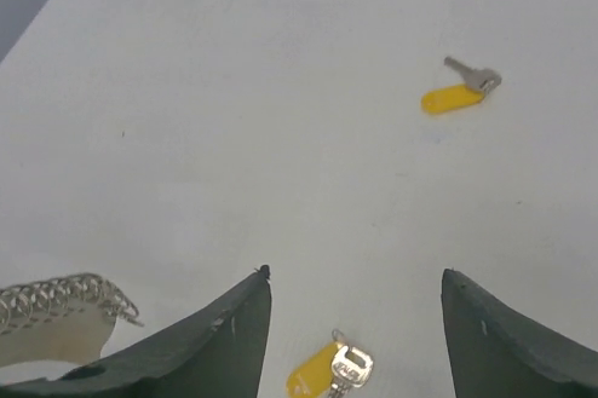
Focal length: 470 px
1. Would the gripper still be short of the key at pixel (x=351, y=365) after advancing 81 mm in the direction it points? (Y/N)
N
2. Exercise: find the lateral displacement from the fingertips to the key at pixel (x=351, y=365). I need it in mm. Reply in plain English.
Centering the tool tip on the key at pixel (x=351, y=365) calls for a sideways translation of 4 mm to the left.
